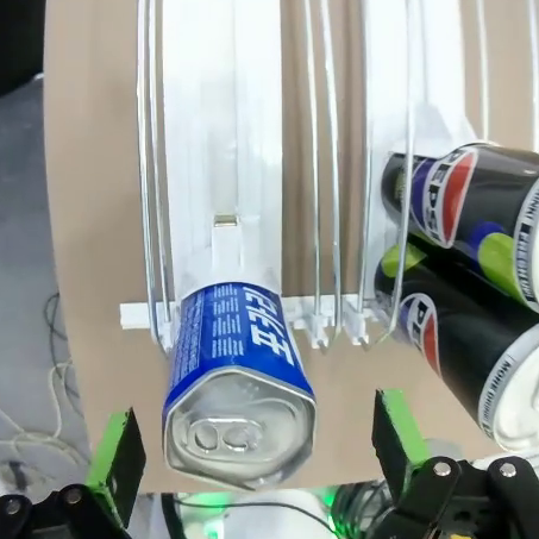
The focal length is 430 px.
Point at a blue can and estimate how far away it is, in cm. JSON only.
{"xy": [240, 402], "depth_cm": 12.7}
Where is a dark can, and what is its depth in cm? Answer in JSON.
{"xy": [526, 218], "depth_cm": 11.5}
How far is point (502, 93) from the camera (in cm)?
23.2
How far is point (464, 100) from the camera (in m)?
0.232
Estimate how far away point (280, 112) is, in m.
0.228
